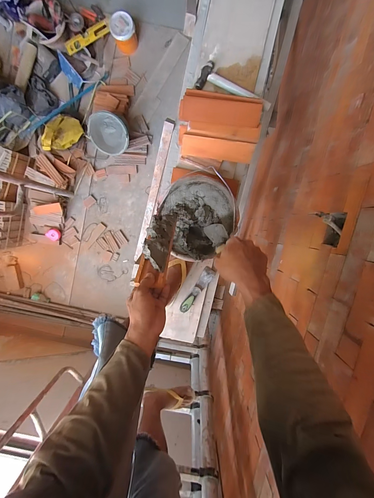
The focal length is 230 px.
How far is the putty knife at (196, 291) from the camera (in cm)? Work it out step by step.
Edges: (211, 268), (182, 313)
Real size across the view ≈ 19.3 cm
Size in pixels = √((211 − 182)² + (313 − 268)²) = 54 px
Distance = focal length × real size / size in pixels = 230 × 19.3 / 54 = 82.2 cm
